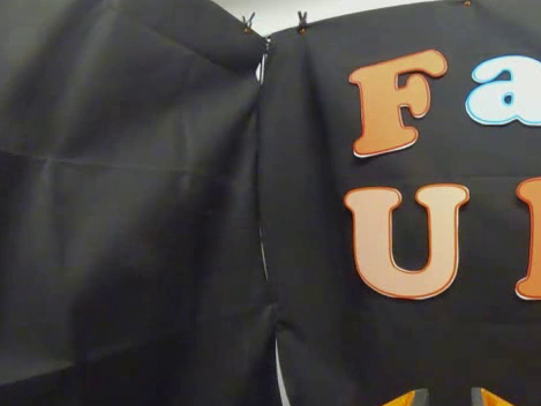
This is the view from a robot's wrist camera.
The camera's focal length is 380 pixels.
[request] The point at column 282, row 31 from the point at column 237, row 384, distance?
1) 2580 millimeters
2) 1806 millimeters
3) 1265 millimeters
[reply] 3
[request] How far off is the point at column 237, row 384 from whoever took this picture?
1) 1601 millimeters
2) 895 millimeters
3) 501 millimeters
[reply] 2
[request] Not the pixel distance, the real one: how far is the point at column 268, row 338 from the point at column 279, row 366?
1) 119 millimeters
2) 56 millimeters
3) 26 millimeters
[reply] 1
